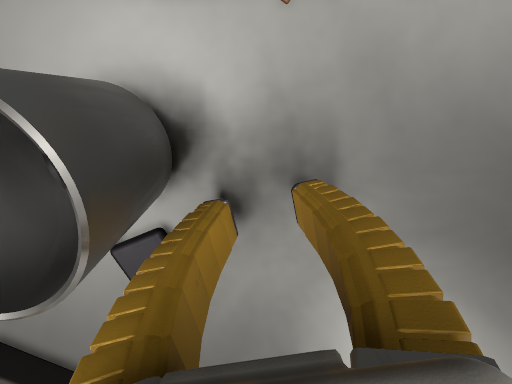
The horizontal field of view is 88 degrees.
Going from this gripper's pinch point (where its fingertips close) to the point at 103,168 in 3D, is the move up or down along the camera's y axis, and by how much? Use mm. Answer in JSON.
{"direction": "up", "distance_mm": 22}

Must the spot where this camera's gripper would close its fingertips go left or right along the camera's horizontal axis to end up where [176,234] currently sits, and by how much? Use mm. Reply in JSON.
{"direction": "left", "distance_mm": 44}

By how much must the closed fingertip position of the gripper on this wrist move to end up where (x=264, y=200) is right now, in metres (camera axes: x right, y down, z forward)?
(0.001, -0.007, 0.015)

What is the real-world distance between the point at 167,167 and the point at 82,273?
8.3 cm

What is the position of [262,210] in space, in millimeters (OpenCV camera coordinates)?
(5, 13, 185)

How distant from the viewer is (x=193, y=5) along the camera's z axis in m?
0.143

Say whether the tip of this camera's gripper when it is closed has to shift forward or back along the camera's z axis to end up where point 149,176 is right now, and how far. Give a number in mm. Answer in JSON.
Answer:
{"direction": "back", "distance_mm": 35}

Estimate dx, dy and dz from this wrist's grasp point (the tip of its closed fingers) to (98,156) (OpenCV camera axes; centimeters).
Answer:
(-6.1, -2.6, -7.4)

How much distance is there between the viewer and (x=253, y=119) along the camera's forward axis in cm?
16.4

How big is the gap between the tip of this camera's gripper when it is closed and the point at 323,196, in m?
0.046

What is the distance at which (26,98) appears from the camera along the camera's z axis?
8.0 cm

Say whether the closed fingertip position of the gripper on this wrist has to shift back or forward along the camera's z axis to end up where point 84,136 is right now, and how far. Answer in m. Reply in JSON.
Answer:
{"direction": "back", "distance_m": 0.077}

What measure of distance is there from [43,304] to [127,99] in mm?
101

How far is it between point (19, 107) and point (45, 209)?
0.106m

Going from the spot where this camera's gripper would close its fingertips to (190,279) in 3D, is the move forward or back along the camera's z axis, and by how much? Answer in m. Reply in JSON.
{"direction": "back", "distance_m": 0.065}

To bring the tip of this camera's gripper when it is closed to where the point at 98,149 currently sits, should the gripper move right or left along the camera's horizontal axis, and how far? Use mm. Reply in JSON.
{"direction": "left", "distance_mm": 62}

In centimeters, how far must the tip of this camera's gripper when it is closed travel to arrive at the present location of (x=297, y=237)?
4.1

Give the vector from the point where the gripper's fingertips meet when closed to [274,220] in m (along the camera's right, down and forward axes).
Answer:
(0.008, 0.007, 0.020)

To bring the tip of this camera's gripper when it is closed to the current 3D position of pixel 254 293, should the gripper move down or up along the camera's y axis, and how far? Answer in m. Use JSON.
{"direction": "down", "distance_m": 0.068}

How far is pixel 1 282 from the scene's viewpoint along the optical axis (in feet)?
0.368
